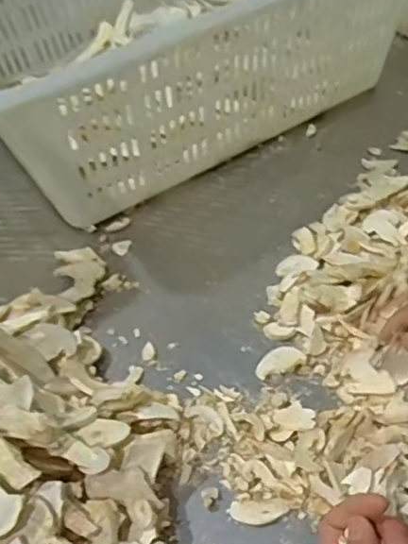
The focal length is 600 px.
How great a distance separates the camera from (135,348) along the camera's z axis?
56.1cm

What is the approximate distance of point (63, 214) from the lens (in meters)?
0.68

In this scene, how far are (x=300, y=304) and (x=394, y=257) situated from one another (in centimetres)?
11.1

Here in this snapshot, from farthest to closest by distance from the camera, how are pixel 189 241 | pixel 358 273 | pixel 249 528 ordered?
pixel 189 241 > pixel 358 273 > pixel 249 528

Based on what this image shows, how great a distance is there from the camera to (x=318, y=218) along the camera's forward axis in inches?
25.74

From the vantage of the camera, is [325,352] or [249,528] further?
[325,352]

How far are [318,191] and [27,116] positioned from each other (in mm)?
312

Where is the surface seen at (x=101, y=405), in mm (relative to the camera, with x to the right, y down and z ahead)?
(-80, 107, 473)

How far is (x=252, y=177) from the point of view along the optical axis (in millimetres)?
710

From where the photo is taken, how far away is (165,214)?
686 millimetres

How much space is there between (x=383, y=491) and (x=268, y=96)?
0.48 metres

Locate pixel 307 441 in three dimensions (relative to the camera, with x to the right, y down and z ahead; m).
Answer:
(0.081, 0.133, 0.451)

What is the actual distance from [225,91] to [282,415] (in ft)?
1.18

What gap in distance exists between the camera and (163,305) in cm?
59.6

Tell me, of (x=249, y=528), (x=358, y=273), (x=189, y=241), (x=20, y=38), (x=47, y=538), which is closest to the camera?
(x=47, y=538)

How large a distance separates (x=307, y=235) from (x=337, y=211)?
0.05 m

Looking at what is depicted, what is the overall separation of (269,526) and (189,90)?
422 mm

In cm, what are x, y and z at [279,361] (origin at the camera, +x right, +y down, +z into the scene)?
(6.8, 8.0, 52.3)

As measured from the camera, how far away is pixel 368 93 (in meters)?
0.81

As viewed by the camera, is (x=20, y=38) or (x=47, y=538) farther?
(x=20, y=38)

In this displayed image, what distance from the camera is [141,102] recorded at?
601mm

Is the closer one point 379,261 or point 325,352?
point 325,352

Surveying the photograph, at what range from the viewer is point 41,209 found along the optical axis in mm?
713
